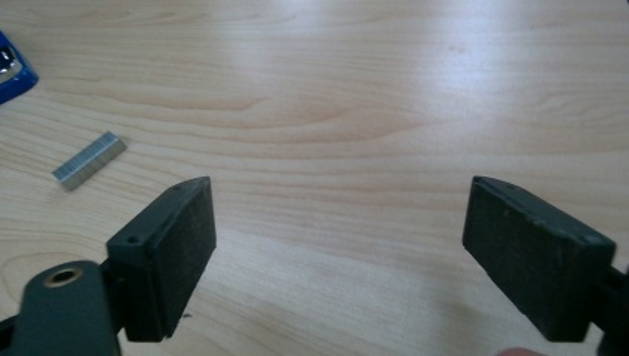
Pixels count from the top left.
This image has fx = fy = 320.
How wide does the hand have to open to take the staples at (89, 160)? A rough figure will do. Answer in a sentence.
For the staples at (89, 160), the width is 14 millimetres.
